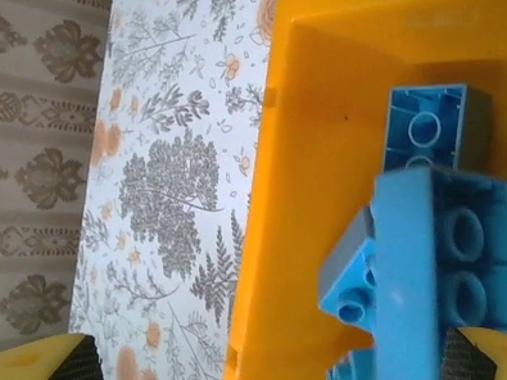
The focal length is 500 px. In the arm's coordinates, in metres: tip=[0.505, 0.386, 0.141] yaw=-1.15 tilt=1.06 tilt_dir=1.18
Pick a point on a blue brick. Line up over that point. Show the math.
Blue brick: at (443, 266)
Spot straight below the gripper: (415, 335)
Offset right in the picture ≈ 0.006 m
Offset up in the picture ≈ 0.017 m
Picture right, in the arm's axes = (cos(yaw), sin(yaw)) = (cos(-1.15), sin(-1.15)) = (0.408, -0.913)
Picture up, in the arm's axes = (-sin(yaw), cos(yaw)) = (0.913, 0.408)
Move = offset right × picture right + offset up × picture up = 0.006 × (0.408, -0.913) + 0.017 × (0.913, 0.408) = (0.018, 0.001) m
Target = tip + move = (0.505, 0.386) + (0.018, 0.001) = (0.523, 0.387) m
Distance to move = √(0.018² + 0.001²) = 0.018 m
Lined up already (within 0.02 m)? 0.018 < 0.02, so yes
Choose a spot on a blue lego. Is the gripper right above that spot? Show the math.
Blue lego: at (439, 125)
Spot straight below the gripper: (415, 335)
Offset right in the picture ≈ -0.014 m, after correcting for the viewing angle (in raw pixels, the point is right of the landing spot)
Offset up in the picture ≈ 0.065 m
Picture right, in the arm's axes = (cos(yaw), sin(yaw)) = (cos(-1.15), sin(-1.15)) = (0.408, -0.913)
Picture up, in the arm's axes = (-sin(yaw), cos(yaw)) = (0.913, 0.408)
Move = offset right × picture right + offset up × picture up = -0.014 × (0.408, -0.913) + 0.065 × (0.913, 0.408) = (0.054, 0.039) m
Target = tip + move = (0.505, 0.386) + (0.054, 0.039) = (0.559, 0.425) m
Distance to move = √(0.054² + 0.039²) = 0.067 m
Lined up (within 0.02 m)? 0.067 ≥ 0.02, so no
